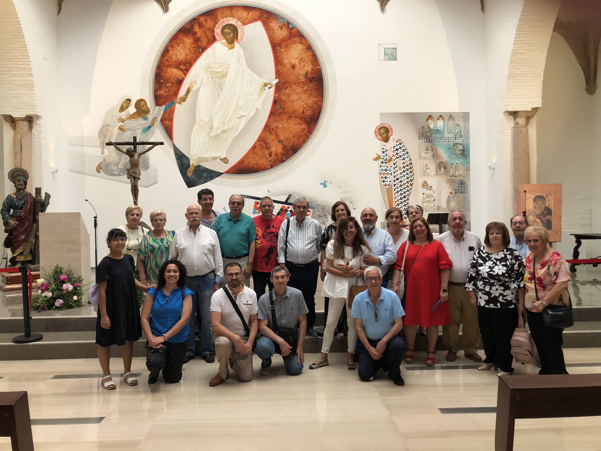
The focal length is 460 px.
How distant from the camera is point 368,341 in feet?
14.8

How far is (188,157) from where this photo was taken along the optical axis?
10.1 metres

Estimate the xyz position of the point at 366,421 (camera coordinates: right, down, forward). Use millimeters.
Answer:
(510, 1504, 3561)

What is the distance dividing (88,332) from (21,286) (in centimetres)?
347

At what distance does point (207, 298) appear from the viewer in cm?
511

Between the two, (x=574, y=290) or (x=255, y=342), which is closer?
(x=255, y=342)

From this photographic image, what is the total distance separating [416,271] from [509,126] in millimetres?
6345

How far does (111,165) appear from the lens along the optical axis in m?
10.1

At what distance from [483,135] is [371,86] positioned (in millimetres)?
2712

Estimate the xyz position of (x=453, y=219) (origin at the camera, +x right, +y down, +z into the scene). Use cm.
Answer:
(160, -6, 484)

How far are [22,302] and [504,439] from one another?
7.62 meters

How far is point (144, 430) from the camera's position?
3.47 metres

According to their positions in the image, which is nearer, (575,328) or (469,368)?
(469,368)

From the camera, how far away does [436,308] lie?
4871 mm

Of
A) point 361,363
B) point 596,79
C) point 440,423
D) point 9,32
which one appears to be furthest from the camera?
point 596,79

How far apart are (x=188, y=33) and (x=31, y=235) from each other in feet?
17.2

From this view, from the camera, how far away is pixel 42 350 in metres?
5.35

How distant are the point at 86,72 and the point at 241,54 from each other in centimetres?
338

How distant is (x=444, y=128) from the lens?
33.3ft

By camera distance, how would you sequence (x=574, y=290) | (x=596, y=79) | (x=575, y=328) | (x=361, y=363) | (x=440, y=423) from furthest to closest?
1. (x=596, y=79)
2. (x=574, y=290)
3. (x=575, y=328)
4. (x=361, y=363)
5. (x=440, y=423)

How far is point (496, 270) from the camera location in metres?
4.37

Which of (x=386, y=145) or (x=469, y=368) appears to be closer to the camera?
(x=469, y=368)

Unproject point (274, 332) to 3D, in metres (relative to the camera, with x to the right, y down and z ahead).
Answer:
(-0.27, 1.08, 4.70)
